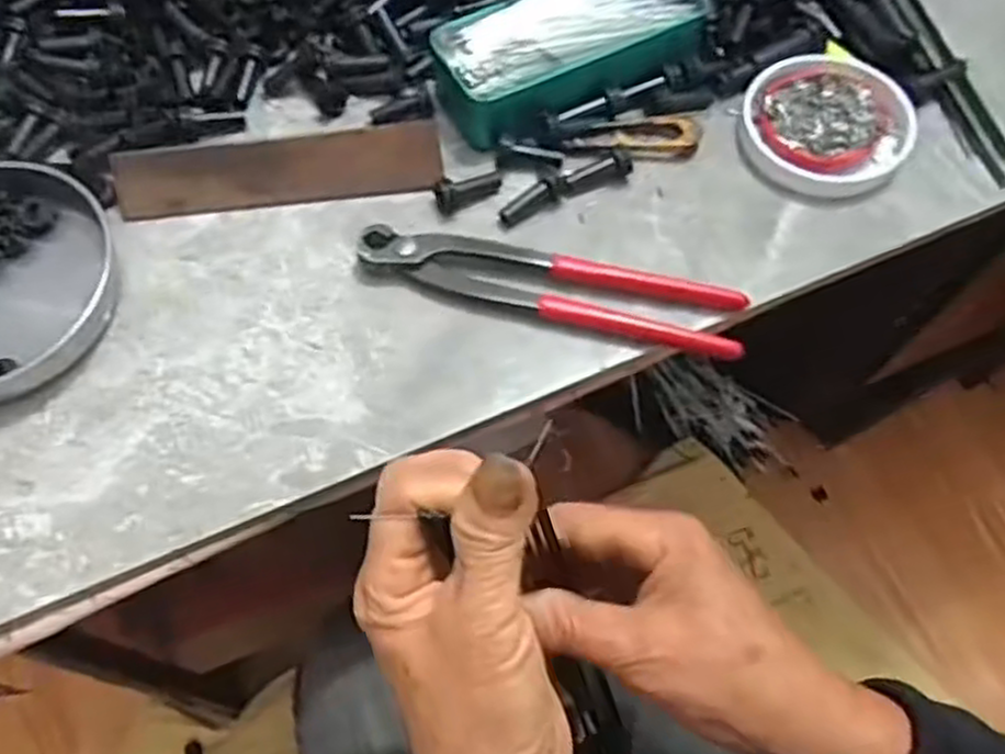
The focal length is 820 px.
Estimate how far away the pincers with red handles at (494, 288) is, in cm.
42.3
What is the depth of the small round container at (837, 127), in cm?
45.4
